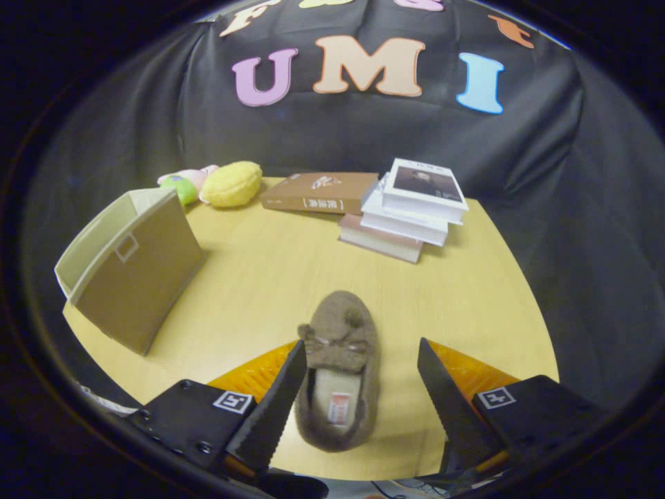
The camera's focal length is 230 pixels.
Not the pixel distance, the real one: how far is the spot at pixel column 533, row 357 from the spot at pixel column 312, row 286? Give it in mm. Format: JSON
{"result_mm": 405}

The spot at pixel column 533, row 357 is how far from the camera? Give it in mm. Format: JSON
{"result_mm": 214}

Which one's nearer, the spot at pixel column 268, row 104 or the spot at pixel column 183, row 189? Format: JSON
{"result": "spot at pixel column 183, row 189"}

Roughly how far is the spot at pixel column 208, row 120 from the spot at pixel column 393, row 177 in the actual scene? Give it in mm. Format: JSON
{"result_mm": 900}

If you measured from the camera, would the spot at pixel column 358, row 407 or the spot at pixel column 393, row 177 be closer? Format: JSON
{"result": "spot at pixel column 358, row 407"}

